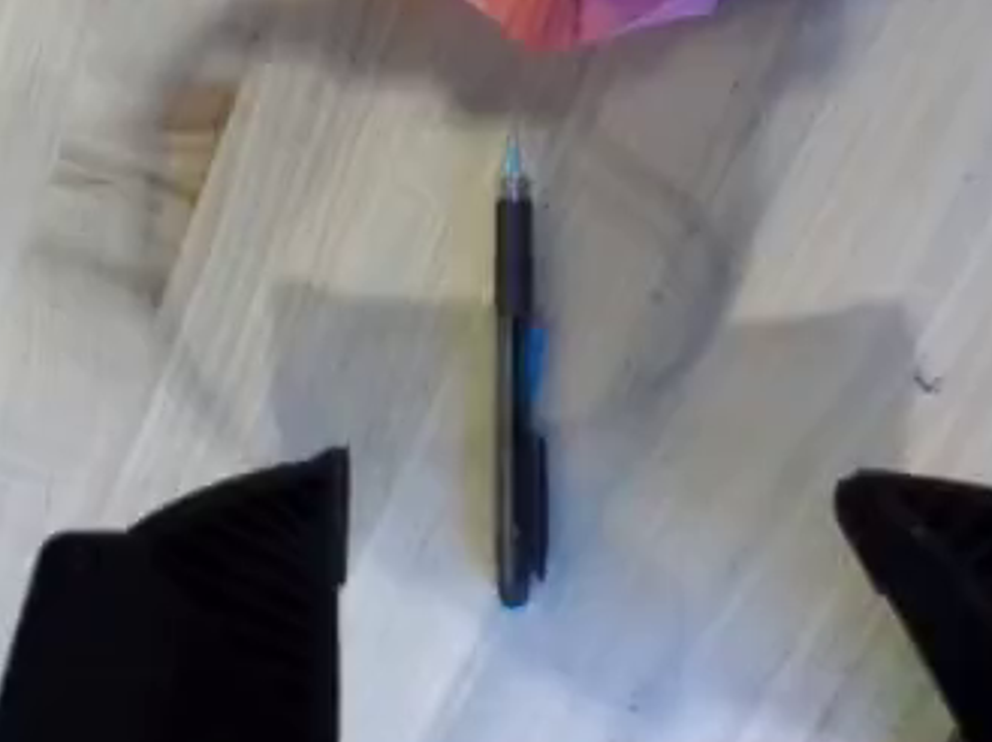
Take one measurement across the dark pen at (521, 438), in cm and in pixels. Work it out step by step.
Actual size: about 13.9 cm
Edges: (521, 152), (521, 604)
Size in the image = 604 - 152 = 452 px
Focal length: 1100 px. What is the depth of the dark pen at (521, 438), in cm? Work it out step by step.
Distance from the camera = focal length * actual size / size in the image = 1100 * 13.9 / 452 = 33.8 cm
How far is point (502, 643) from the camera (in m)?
0.362
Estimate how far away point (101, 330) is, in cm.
35.2
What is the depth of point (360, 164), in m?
0.328
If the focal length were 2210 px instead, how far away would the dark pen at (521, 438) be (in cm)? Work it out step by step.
Distance from the camera = focal length * actual size / size in the image = 2210 * 13.9 / 452 = 68.0 cm
